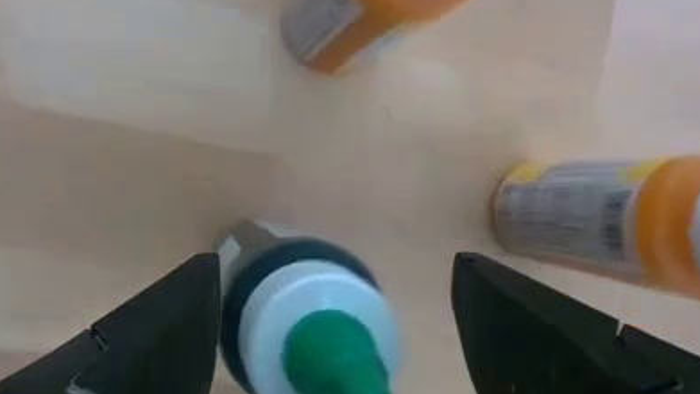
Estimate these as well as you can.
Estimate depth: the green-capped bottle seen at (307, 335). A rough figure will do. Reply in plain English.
I'd estimate 101 millimetres.
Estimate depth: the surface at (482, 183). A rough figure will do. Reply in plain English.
I'd estimate 212 millimetres.
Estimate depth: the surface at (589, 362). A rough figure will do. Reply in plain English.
I'd estimate 73 millimetres.
